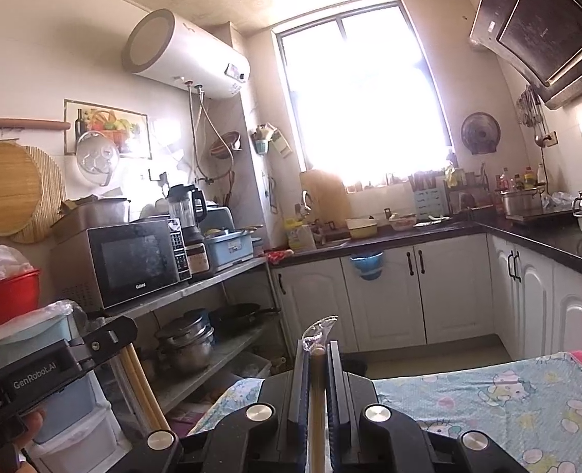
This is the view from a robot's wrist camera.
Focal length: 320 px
> Point to a microwave.
(134, 259)
> The spot at pixel (335, 175) to the spot at pixel (360, 77), how far? Give it in meters.
0.85m
